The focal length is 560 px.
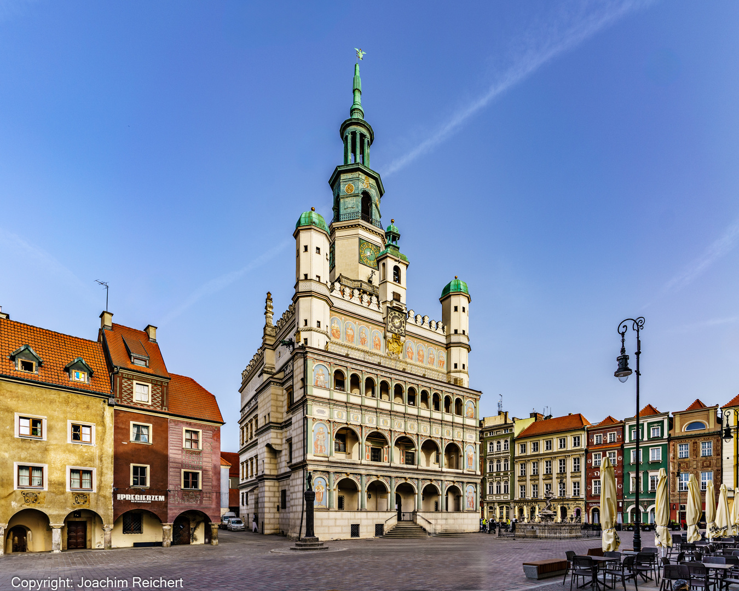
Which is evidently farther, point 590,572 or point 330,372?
point 330,372

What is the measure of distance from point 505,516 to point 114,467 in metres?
62.4

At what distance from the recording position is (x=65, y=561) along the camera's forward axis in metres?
23.8

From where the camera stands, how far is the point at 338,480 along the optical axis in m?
42.6

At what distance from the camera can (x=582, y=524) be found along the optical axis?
45.3 m

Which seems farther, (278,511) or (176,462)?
(278,511)

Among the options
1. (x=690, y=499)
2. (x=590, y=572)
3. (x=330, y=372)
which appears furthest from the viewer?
(x=330, y=372)

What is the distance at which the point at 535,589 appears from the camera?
15602mm

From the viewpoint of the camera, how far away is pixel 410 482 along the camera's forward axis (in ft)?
157

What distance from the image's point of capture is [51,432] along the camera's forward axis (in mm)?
28938

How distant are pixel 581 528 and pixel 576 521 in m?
23.2

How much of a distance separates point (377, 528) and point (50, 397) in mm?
26335

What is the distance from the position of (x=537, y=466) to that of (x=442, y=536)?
34962 mm

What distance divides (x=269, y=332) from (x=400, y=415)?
53.5ft

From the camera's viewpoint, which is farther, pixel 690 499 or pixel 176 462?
pixel 176 462

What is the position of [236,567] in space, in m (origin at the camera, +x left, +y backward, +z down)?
(5.25, -22.17, 10.75)

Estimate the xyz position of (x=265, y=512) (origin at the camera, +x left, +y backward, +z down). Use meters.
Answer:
(8.89, -47.81, 18.51)

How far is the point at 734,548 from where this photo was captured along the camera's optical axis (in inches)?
855

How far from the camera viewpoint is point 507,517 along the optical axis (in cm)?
7838

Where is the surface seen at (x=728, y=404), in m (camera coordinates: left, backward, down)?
(-37.91, -59.25, 11.54)

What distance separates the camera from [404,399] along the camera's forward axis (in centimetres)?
4897

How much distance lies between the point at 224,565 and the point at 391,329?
100ft

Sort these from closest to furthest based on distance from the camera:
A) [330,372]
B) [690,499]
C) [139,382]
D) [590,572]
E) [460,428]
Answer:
[590,572] → [690,499] → [139,382] → [330,372] → [460,428]
